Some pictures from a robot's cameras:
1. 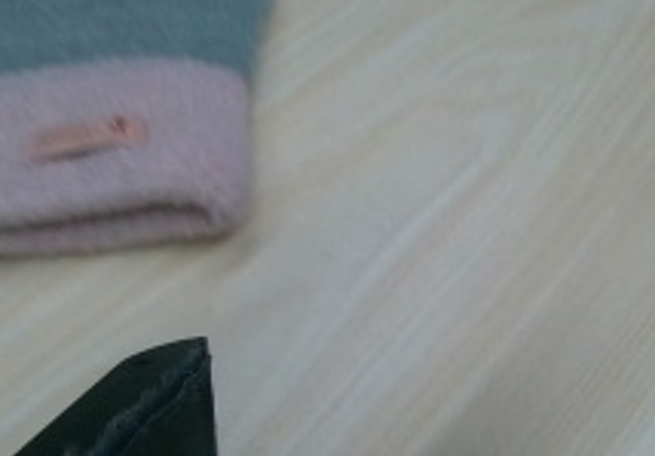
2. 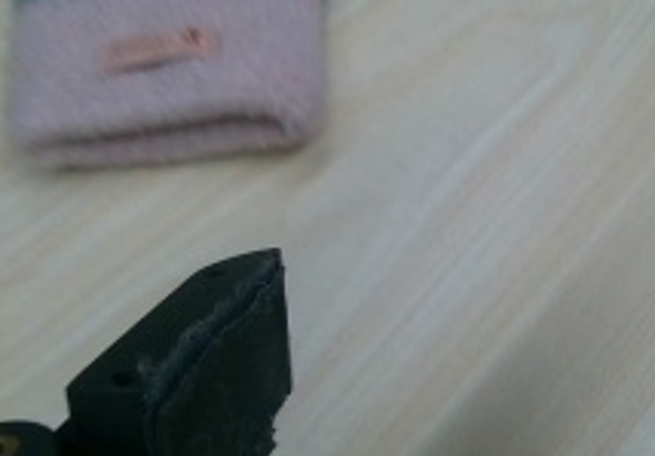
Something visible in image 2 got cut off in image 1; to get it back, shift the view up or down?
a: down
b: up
a
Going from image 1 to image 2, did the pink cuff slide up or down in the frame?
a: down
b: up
b
